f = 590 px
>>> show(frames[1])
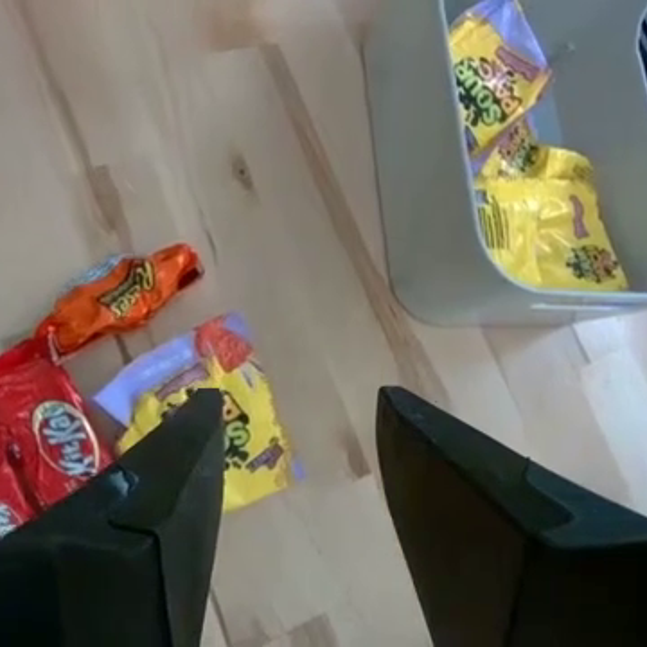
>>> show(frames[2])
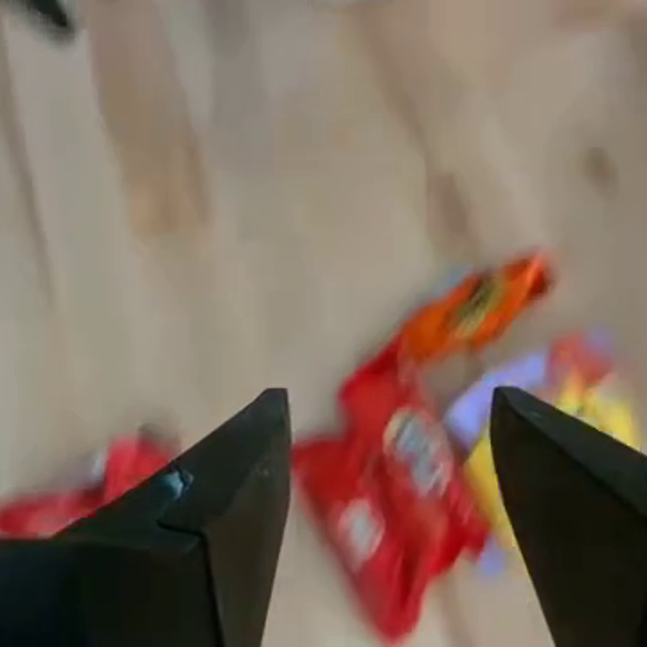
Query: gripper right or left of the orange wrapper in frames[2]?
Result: left
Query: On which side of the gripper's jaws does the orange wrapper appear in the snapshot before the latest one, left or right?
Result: left
